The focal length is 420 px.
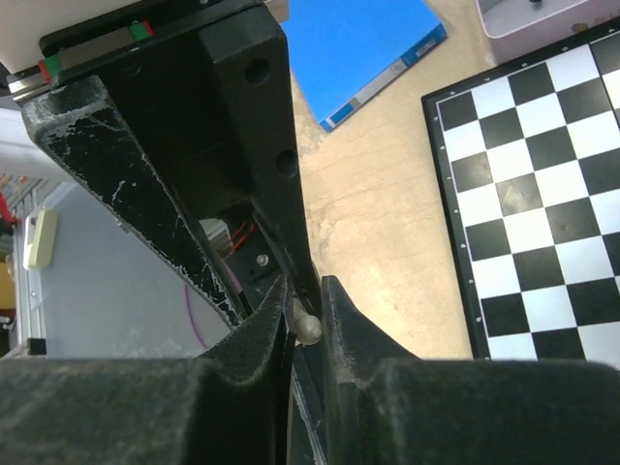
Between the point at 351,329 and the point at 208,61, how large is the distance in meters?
0.078

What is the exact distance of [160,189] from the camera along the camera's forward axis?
0.411 feet

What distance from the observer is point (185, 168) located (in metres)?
0.148

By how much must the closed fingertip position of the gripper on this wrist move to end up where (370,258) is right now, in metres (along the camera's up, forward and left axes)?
(-0.008, 0.275, -0.061)

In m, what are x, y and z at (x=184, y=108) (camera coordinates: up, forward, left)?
(0.038, 0.128, 0.038)

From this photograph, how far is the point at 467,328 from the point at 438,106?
20.9cm

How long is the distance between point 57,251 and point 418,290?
2.145 feet

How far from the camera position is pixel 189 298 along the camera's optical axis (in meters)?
0.538

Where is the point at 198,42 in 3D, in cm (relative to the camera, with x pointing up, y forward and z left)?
(5.1, 11.3, 3.0)

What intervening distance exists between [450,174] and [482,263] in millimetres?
85

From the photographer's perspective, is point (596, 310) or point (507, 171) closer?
point (596, 310)

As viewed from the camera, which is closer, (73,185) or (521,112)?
(521,112)

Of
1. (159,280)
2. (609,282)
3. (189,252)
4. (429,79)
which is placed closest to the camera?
(189,252)

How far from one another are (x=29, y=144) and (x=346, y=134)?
11.98 inches

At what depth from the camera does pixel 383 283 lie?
410 mm

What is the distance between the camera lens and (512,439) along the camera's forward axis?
0.097ft

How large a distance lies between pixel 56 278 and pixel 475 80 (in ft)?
2.347

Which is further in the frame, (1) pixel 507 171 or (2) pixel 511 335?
(1) pixel 507 171

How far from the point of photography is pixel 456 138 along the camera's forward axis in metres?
0.385

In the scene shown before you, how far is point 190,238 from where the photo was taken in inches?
5.40

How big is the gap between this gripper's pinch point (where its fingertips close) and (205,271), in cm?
3.6

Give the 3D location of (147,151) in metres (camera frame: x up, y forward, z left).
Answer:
(0.026, 0.135, 0.052)

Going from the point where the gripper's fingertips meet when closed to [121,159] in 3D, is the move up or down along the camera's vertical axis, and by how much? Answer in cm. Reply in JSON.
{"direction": "up", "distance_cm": 3.8}

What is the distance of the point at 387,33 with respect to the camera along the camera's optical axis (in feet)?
1.485

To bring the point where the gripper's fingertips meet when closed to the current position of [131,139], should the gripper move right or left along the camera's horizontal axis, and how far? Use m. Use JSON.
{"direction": "left", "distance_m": 0.047}

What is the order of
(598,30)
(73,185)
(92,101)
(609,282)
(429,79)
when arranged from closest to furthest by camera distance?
(92,101) → (609,282) → (598,30) → (429,79) → (73,185)

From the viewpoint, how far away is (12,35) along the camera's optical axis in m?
0.100
